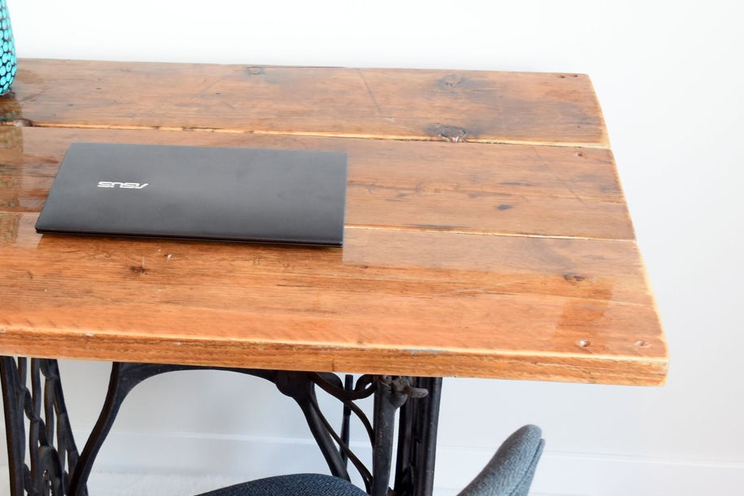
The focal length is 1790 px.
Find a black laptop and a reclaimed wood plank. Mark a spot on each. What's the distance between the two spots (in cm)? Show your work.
Black laptop: pixel (199, 192), depth: about 216.1 cm
Reclaimed wood plank: pixel (210, 298), depth: about 201.8 cm
Offset across the image: about 13.7 cm
Depth offset = 216.1 - 201.8 = 14.3 cm
Straight-line distance = sqrt(offset across the image^2 + depth offset^2) = sqrt(13.7^2 + 14.3^2) = 19.8 cm
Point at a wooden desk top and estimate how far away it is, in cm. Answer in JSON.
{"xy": [387, 301], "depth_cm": 200.8}
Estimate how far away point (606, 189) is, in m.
2.19
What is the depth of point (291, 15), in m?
2.52
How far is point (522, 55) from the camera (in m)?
2.53
